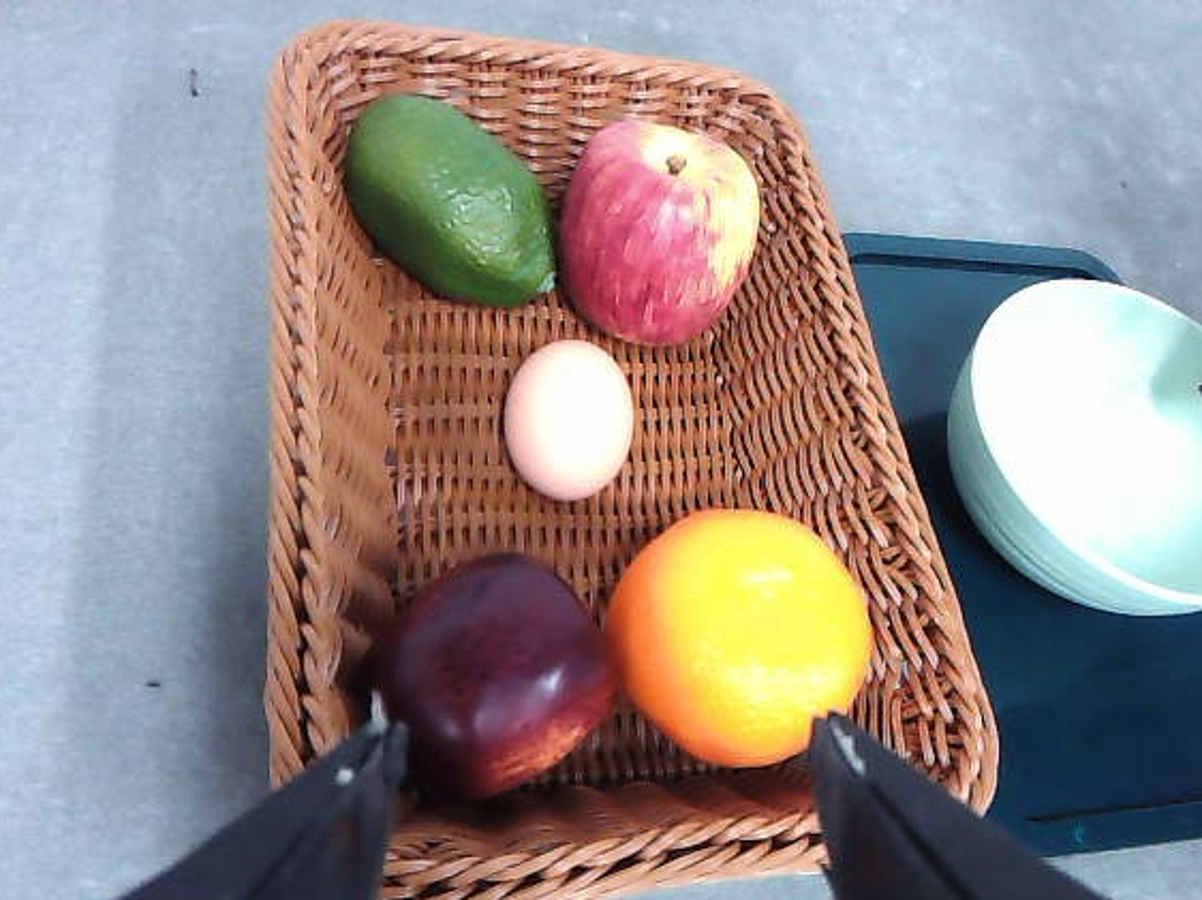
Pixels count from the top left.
Working up from the photo's lower edge, would the red apple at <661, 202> be met later than the orange at <738, 618>?
1: yes
2: no
1

If the camera were centred on the orange at <738, 618> and should pan to centre the avocado, which pan direction would be an error, left or right?
1: right
2: left
1

If you traced a finger across the picture starting from its right side, would it hit the orange at <738, 618> after the avocado?
1: yes
2: no
2

Trimming the picture strip by strip from its top, does the orange at <738, 618> survive longer than the avocado?
1: yes
2: no
1

